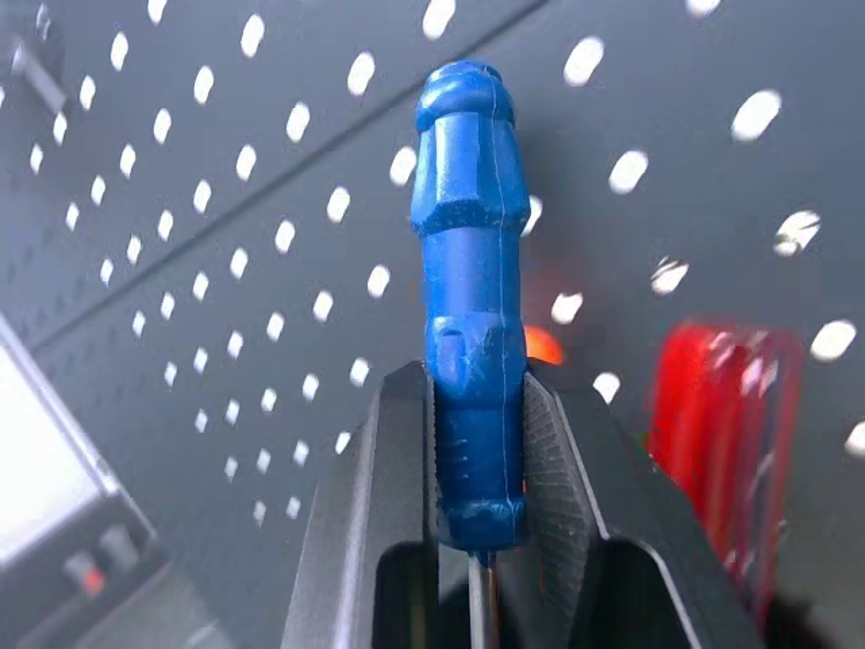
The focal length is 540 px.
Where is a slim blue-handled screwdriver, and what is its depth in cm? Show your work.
Position in the image: (472, 340)
Edge pixels: (426, 354), (525, 354)
Span in the image = 525 − 426 = 99 px
True span ≈ 1.7 cm
Distance from the camera = focal length × true span / span in the image = 540 × 1.7 / 99 = 9.3 cm
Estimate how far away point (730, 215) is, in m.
0.110
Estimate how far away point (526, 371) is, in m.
0.092
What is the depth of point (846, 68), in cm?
9.3
